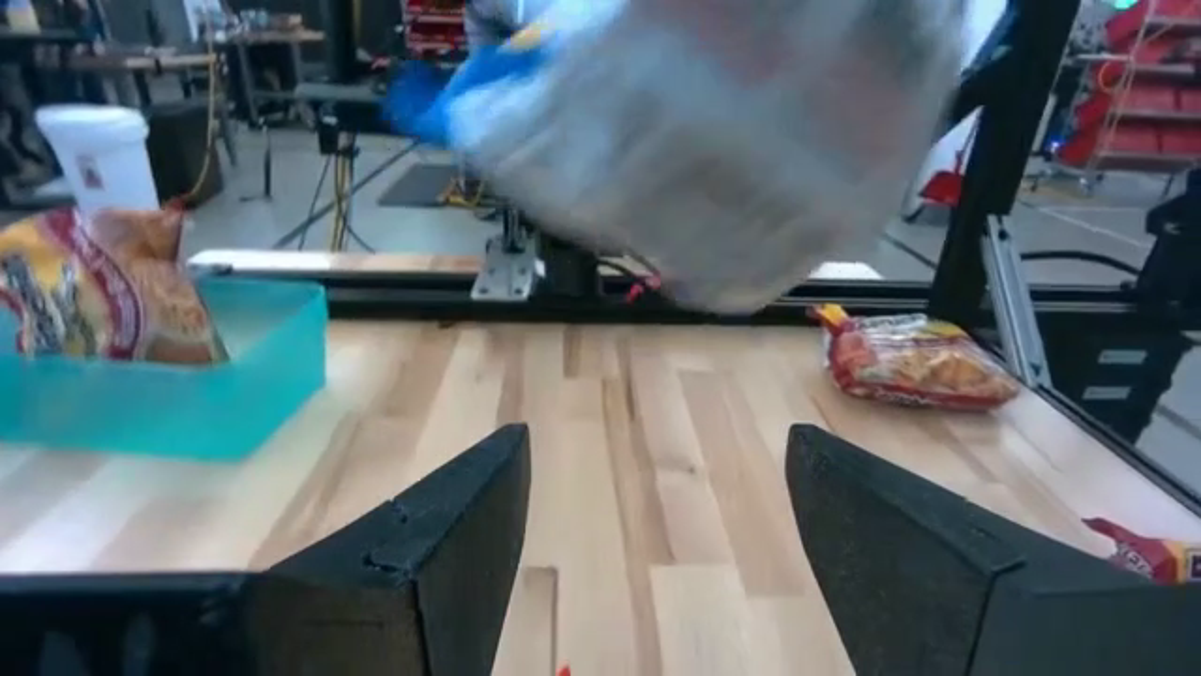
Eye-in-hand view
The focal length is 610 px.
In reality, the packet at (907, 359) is 12 cm wide.
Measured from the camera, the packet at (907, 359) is 42 cm away.
